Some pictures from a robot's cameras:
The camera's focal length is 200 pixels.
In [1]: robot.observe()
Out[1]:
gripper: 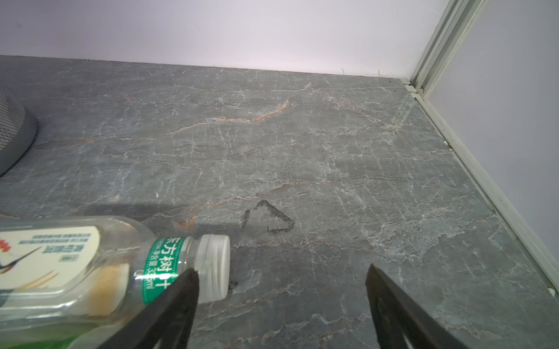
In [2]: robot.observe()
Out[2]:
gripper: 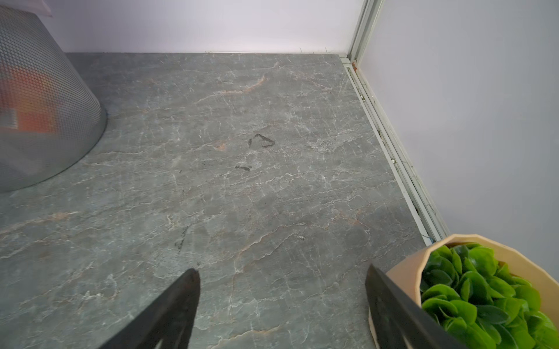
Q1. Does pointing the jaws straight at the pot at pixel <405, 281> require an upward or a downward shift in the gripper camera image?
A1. In the gripper's camera frame, the direction toward the pot at pixel <405, 281> is down.

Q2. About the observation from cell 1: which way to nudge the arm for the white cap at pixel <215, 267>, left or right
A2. In the photo, the white cap at pixel <215, 267> is found to the left of the gripper.

